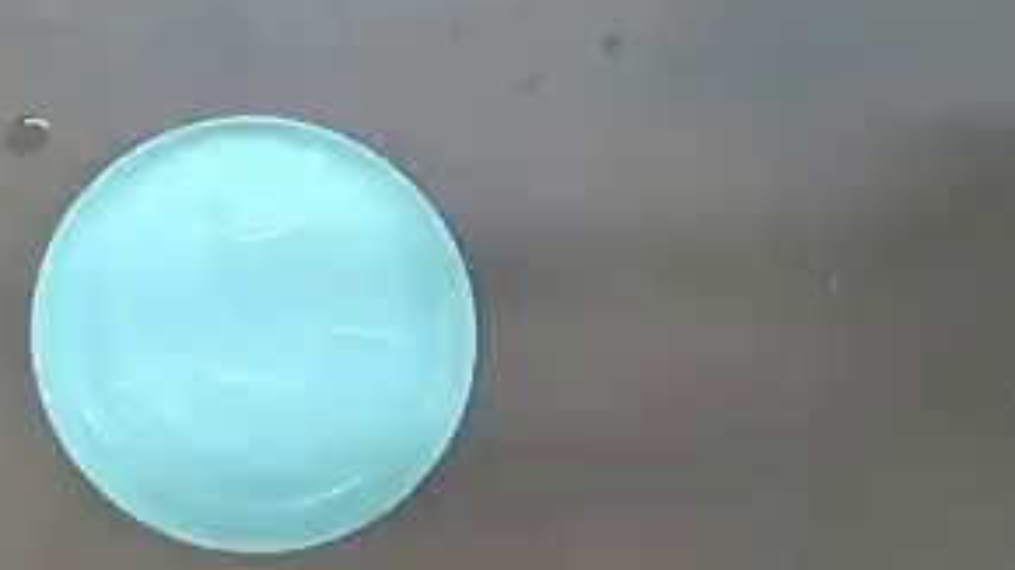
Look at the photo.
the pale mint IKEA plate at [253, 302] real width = 18 centimetres.
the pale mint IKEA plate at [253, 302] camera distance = 57 centimetres.
